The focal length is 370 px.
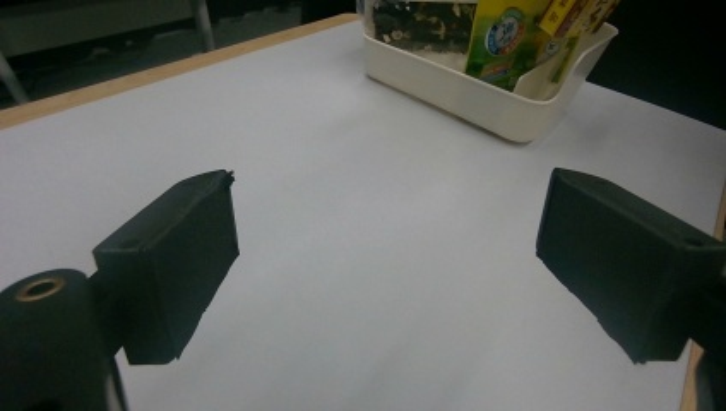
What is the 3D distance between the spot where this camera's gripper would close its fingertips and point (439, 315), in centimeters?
13.6

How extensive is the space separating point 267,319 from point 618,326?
7.10 inches

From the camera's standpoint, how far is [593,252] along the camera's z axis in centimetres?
7.9

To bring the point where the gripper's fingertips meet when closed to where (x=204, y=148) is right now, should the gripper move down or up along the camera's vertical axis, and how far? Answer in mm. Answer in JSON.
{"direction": "up", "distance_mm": 53}

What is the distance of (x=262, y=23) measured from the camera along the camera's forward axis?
2338 mm

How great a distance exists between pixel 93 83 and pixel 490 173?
1.966 metres

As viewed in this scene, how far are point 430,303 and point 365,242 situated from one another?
6.2cm

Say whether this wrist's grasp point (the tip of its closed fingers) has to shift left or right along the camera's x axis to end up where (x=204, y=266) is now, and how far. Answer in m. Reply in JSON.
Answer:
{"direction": "left", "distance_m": 0.044}

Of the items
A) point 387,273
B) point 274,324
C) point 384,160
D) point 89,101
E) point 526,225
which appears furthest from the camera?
point 89,101

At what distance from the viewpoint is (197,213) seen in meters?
0.077

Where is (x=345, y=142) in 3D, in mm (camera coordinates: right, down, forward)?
(-17, -59, 349)

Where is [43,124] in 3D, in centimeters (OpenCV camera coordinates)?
(-28.6, -7.3, 33.0)

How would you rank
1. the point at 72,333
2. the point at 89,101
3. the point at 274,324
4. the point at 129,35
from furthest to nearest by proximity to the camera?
1. the point at 129,35
2. the point at 89,101
3. the point at 274,324
4. the point at 72,333

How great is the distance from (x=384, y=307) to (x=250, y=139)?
8.01 inches

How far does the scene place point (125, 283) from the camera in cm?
6.3

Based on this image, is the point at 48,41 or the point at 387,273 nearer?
the point at 387,273

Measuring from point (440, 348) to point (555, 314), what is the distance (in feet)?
0.268

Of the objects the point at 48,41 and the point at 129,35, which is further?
the point at 129,35

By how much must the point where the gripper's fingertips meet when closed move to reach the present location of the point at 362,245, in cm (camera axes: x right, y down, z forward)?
(-1.0, 2.6, 14.9)

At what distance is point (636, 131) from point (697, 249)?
1.445 ft

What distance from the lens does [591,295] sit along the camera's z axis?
8.0 cm

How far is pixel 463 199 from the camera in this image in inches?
12.05

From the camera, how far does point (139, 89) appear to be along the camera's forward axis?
38.6cm

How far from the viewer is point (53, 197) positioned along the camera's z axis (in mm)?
268

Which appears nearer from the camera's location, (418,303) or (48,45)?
(418,303)

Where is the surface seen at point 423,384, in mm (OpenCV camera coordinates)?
(32, 94, 195)

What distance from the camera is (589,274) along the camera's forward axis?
0.080 meters
